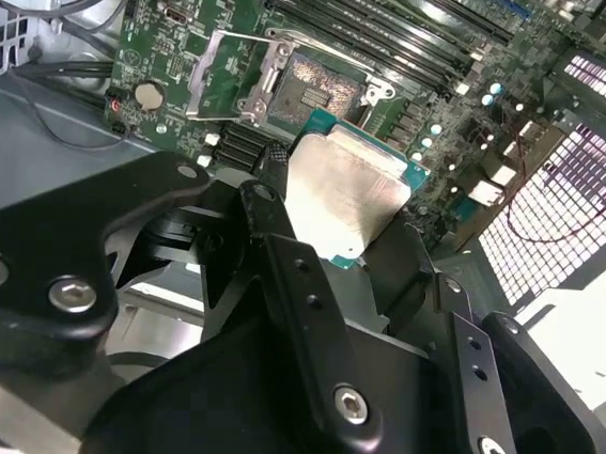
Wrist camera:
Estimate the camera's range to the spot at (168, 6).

It's about 10.8 inches away.

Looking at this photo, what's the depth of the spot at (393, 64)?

11.7 inches.

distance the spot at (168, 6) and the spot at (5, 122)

About 5.4 inches apart.

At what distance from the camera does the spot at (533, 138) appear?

12.2 inches.

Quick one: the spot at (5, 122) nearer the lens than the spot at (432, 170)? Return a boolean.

true

